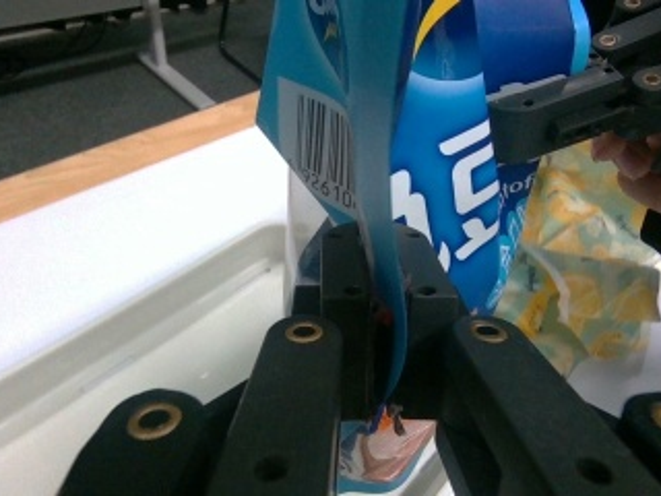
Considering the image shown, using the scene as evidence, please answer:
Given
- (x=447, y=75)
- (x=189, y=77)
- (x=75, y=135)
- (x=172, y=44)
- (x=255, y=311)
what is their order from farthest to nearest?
(x=172, y=44) → (x=189, y=77) → (x=75, y=135) → (x=255, y=311) → (x=447, y=75)

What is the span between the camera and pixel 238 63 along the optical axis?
1902 mm

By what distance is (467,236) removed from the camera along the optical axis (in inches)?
5.16

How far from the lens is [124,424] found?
56 mm

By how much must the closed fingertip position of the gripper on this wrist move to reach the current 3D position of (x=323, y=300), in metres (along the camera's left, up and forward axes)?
(0.010, -0.002, -0.034)

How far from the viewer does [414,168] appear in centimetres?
12.6

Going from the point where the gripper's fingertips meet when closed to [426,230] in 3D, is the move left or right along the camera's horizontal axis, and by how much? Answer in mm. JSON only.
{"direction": "right", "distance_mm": 19}

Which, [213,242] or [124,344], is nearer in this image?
[124,344]

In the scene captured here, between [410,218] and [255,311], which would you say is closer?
[410,218]

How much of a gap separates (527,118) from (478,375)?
10.0cm

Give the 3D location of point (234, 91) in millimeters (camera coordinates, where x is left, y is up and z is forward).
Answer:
(373, 606, 1739)

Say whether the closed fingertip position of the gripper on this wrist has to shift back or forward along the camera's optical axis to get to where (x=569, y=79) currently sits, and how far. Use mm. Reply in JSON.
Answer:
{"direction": "forward", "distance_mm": 26}

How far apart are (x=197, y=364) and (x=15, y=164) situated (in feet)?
4.507

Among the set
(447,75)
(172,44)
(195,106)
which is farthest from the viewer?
(172,44)

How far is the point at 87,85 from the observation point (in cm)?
165.8

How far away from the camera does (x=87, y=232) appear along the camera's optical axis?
36.2 centimetres

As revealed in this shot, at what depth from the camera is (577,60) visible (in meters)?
0.140

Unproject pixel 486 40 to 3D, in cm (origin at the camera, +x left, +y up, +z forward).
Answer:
(-4.9, 6.5, 13.9)

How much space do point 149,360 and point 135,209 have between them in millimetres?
151

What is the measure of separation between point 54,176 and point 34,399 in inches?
9.88

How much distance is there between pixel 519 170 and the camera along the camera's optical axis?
15.6cm

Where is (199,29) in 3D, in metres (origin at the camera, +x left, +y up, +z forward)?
(0.612, 1.017, 2.082)

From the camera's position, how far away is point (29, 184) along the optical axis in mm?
417

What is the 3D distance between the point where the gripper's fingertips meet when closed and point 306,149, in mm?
45

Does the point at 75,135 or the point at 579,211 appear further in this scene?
the point at 75,135

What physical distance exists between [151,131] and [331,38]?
1.505 ft

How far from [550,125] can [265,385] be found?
0.126 metres
